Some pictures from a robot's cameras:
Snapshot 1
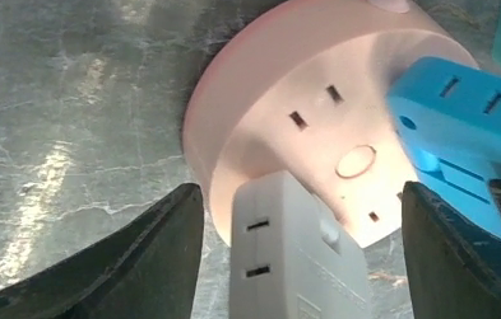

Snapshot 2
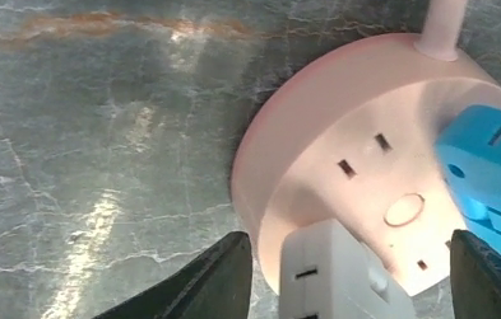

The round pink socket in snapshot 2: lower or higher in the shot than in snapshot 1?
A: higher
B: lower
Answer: B
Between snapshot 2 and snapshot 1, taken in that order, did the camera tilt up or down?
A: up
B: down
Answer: B
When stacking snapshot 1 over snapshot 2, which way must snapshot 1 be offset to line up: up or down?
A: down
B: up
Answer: A
